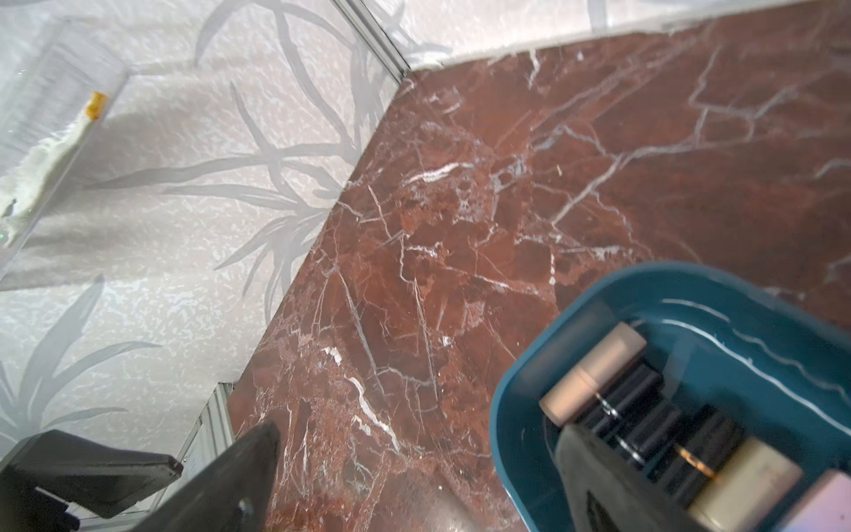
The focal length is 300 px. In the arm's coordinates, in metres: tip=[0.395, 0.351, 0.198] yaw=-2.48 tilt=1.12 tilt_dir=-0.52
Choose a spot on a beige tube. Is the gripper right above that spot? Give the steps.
Beige tube: pixel (613, 353)
Where the gripper would land: (572, 446)
Error right in the picture ≈ 0.045 m
Error up in the picture ≈ 0.053 m
Picture right, in the arm's axes = (cos(yaw), sin(yaw)) = (cos(-2.48), sin(-2.48)) = (-0.789, -0.614)
Picture up, in the arm's axes = (-sin(yaw), cos(yaw)) = (0.614, -0.789)
Move = error right × picture right + error up × picture up = 0.045 × (-0.789, -0.614) + 0.053 × (0.614, -0.789) = (-0.003, -0.069) m
Target = tip + move = (0.395, 0.351) + (-0.003, -0.069) = (0.392, 0.282) m
Distance to move = √((-0.003)² + (-0.069)²) = 0.069 m
Lined up (within 0.02 m)? 0.069 ≥ 0.02, so no
